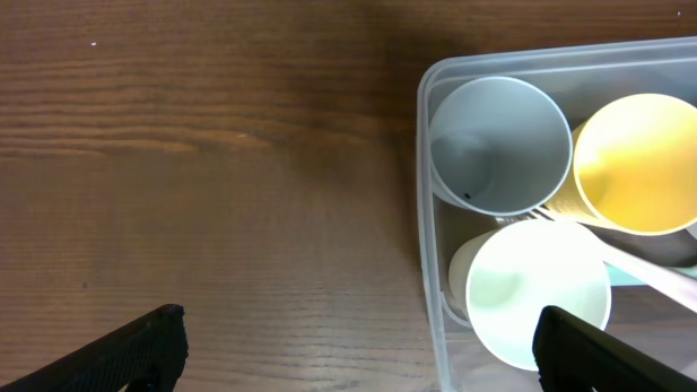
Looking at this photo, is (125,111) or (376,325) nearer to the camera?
(376,325)

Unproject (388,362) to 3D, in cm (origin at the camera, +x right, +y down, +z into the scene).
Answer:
(3.0, 12.4, 27.3)

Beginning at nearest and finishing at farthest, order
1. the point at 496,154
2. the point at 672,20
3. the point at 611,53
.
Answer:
1. the point at 611,53
2. the point at 496,154
3. the point at 672,20

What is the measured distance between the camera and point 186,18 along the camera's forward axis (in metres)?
0.303

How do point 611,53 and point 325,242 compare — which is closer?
point 611,53

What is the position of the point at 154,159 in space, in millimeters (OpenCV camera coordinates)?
(-155, -29, 294)

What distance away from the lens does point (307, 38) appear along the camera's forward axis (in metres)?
0.298

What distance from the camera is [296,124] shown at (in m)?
0.292

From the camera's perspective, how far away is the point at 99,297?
0.286 m

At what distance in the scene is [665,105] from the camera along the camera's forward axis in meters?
0.192

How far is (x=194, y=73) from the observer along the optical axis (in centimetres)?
29.9

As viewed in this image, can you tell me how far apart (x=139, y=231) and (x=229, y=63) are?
0.151 metres

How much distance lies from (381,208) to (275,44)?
15.8 cm

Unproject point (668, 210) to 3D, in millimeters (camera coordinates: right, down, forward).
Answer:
(175, 8, 196)

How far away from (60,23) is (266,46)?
6.88 inches

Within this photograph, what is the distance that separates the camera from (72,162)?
0.296 metres

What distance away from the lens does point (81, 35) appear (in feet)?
1.003

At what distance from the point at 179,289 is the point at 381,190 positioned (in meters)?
0.174

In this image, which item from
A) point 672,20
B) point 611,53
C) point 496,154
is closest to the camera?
point 611,53

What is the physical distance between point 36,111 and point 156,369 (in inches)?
12.66

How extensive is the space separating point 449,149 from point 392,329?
0.470 ft

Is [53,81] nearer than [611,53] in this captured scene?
No

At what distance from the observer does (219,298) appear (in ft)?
0.926
